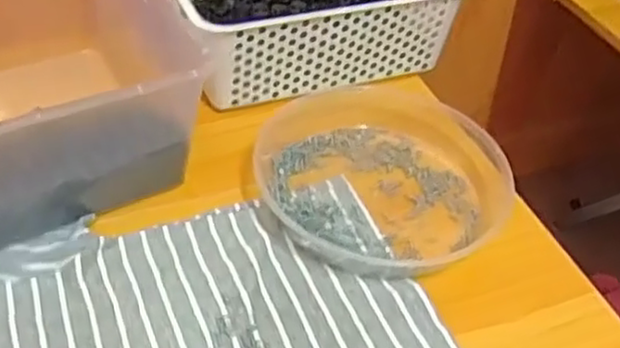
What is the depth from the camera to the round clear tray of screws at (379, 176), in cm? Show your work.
Edges: (256, 180), (514, 182)
Real size parallel to the image plane ≈ 24.3 cm
Size in pixels = √((514 − 256)² + (182 − 180)²) = 258 px
Focal length ≈ 700 px
Depth = focal length × real size ÷ size in pixels = 700 × 24.3 ÷ 258 = 65.9 cm
